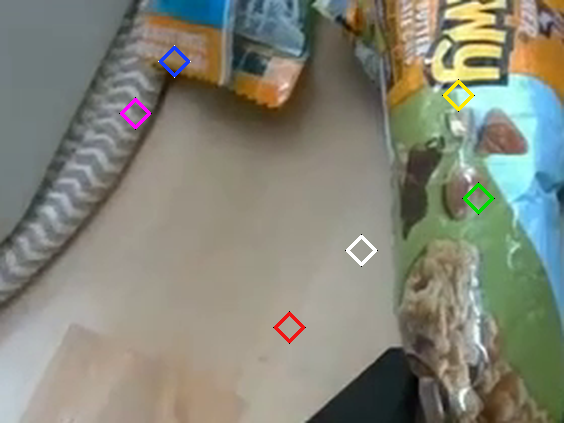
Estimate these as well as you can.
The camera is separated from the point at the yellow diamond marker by 4 inches.
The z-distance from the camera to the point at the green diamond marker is 4 inches.
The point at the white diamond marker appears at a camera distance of 5 inches.
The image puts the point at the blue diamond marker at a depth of 6 inches.
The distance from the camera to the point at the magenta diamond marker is 6 inches.
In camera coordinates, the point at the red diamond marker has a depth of 5 inches.
